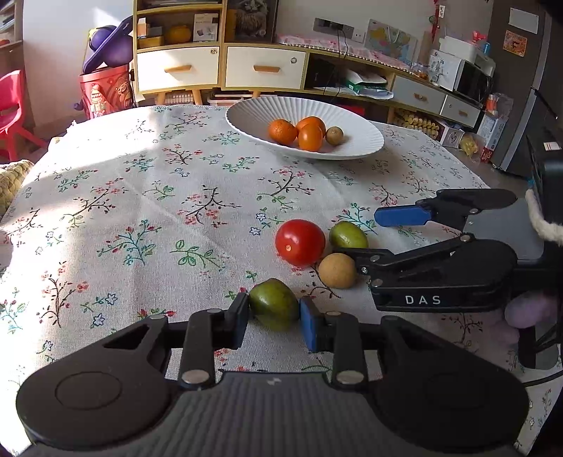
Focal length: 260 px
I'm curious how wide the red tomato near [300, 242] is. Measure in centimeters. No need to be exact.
It's about 4 centimeters across.
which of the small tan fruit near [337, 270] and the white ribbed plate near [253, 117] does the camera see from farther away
That would be the white ribbed plate.
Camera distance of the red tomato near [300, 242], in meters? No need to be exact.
That's 0.18 meters.
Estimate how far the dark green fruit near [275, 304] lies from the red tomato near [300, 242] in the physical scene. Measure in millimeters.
Close to 54 millimeters.
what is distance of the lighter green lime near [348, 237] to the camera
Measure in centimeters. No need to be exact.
About 20 centimeters.
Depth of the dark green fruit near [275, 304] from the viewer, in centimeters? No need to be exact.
I'd estimate 14 centimeters.
